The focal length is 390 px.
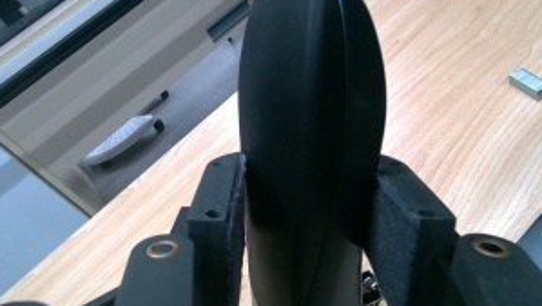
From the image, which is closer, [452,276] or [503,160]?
[452,276]

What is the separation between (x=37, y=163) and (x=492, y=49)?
4.582ft

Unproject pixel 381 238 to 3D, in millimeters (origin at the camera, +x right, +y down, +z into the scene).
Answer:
(24, 19, 86)

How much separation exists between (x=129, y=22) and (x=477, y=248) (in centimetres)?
154.7

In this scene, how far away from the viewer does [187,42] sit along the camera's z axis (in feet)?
5.21

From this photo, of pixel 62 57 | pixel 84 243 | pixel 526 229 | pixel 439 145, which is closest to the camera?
pixel 526 229

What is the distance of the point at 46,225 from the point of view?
1.36 meters

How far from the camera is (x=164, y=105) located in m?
2.17

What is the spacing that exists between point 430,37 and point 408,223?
0.45 m

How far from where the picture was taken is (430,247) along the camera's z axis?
73 mm

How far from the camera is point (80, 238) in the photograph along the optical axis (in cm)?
51.3

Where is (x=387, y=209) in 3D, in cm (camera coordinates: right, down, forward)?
(2.4, 1.2, 8.3)

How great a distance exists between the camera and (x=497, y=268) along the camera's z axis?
64 millimetres

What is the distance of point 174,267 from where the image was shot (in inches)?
2.52

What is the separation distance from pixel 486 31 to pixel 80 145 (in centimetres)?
137.3

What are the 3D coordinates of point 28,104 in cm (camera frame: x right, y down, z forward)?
(-80.5, -16.2, 128.1)

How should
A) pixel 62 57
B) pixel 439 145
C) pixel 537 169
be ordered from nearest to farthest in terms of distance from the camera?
pixel 537 169 → pixel 439 145 → pixel 62 57

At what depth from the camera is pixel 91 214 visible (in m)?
1.47

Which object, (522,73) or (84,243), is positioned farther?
(84,243)

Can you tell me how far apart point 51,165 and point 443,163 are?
1394 mm

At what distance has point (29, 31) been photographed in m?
1.32

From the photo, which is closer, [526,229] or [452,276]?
[452,276]

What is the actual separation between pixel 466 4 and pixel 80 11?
1077 mm
